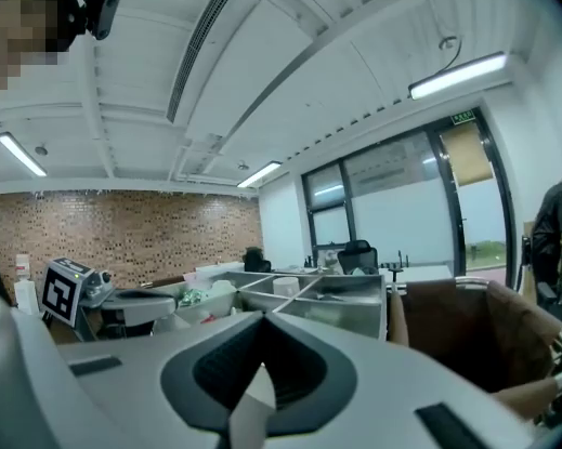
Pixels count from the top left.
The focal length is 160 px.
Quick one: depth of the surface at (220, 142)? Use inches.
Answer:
89.1
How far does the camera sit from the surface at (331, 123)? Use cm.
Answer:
238.2
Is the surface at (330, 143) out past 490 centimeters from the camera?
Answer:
no
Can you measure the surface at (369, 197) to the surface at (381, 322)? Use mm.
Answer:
2853
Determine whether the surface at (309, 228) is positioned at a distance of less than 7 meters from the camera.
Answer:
yes
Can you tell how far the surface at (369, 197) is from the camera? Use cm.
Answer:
265.4
